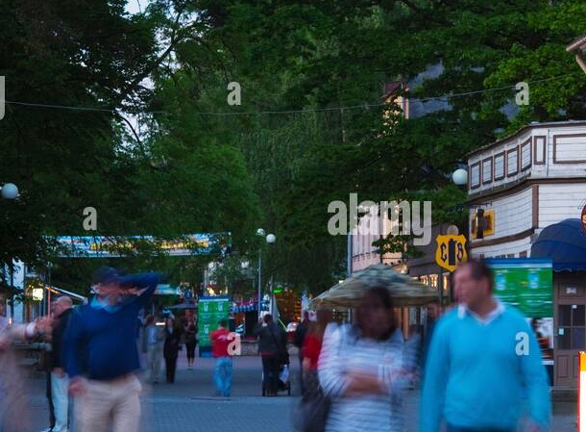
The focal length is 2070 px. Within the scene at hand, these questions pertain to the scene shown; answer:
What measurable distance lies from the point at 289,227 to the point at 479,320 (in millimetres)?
40232

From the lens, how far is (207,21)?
48.8 meters

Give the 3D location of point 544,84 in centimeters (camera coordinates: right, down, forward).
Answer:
(562, -295, 4614)

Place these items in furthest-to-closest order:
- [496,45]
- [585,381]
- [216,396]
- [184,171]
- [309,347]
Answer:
[184,171] > [496,45] > [216,396] > [309,347] > [585,381]

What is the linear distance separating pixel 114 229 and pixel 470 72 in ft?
32.4

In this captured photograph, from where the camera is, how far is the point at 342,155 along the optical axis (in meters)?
49.8

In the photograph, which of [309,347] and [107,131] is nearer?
[309,347]

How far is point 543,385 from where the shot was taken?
10.3 m

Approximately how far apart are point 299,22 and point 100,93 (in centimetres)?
508

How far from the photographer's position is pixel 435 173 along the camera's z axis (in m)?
51.8

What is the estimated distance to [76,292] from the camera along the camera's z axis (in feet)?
246

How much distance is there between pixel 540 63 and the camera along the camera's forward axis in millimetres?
46339

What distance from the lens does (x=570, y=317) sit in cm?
4419

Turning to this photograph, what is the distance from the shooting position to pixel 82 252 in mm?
65639

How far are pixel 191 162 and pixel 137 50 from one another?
80.6 ft

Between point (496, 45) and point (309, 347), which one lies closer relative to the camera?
point (309, 347)

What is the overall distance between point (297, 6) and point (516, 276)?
32.3 ft

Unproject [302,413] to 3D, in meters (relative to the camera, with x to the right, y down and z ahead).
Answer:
(0.05, 1.01, 10.63)

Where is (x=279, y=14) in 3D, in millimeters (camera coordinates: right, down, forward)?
(-316, -4595, 47488)

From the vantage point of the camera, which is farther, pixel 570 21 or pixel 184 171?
pixel 184 171

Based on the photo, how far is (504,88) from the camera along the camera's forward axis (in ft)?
156

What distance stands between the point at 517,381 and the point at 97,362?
19.0 feet

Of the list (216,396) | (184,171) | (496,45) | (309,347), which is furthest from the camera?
(184,171)
